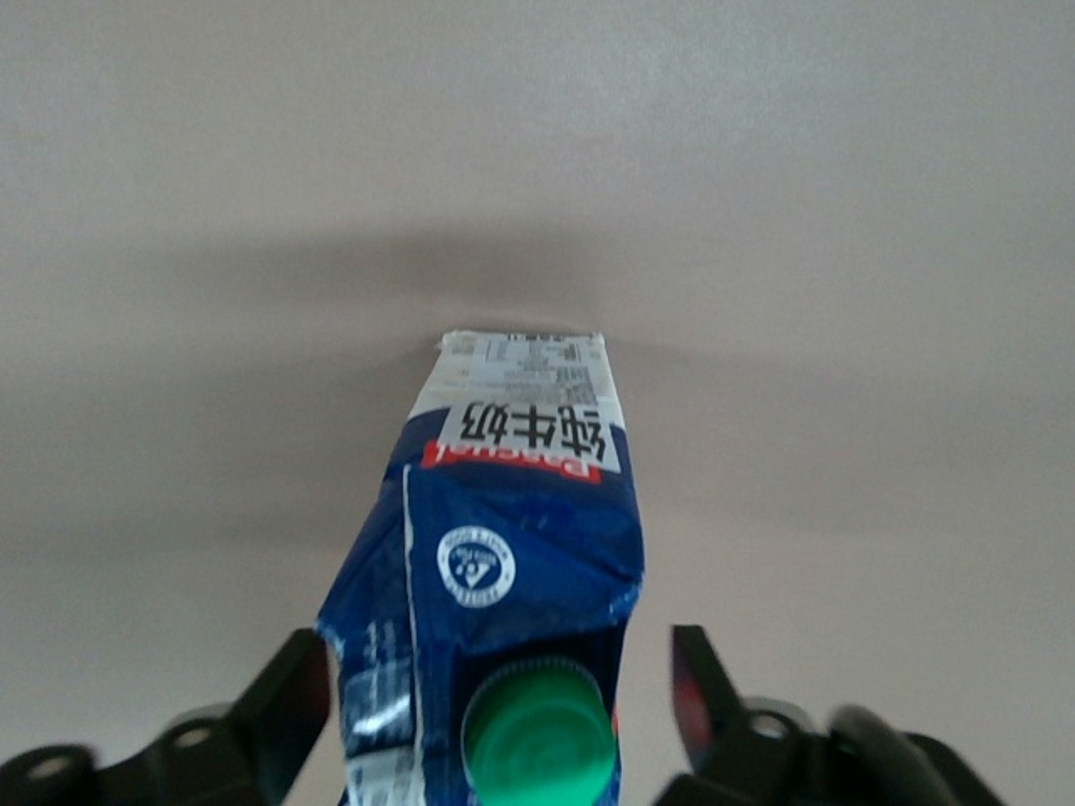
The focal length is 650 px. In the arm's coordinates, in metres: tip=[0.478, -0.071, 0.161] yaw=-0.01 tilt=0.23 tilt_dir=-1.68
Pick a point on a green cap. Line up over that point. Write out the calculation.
Green cap: pixel (538, 731)
Spot straight below the gripper: (498, 642)
Offset right in the picture ~ 0.011 m
Offset up in the picture ~ 0.007 m (measured parallel to the ground, though from here the point appears below the landing spot)
Picture right, in the arm's axes = (cos(yaw), sin(yaw)) = (cos(-0.01), sin(-0.01)) = (1.000, -0.010)
Picture up, in the arm's axes = (-sin(yaw), cos(yaw)) = (0.010, 1.000)
Move = offset right * picture right + offset up * picture up = 0.011 * (1.000, -0.010) + 0.007 * (0.010, 1.000) = (0.011, 0.007) m
New position = tip + move = (0.478, -0.071) + (0.011, 0.007) = (0.489, -0.064) m
Distance to move = sqrt(0.011**2 + 0.007**2) = 0.013 m
Lined up before the move (within 0.02 m)? 0.013 < 0.02, so yes
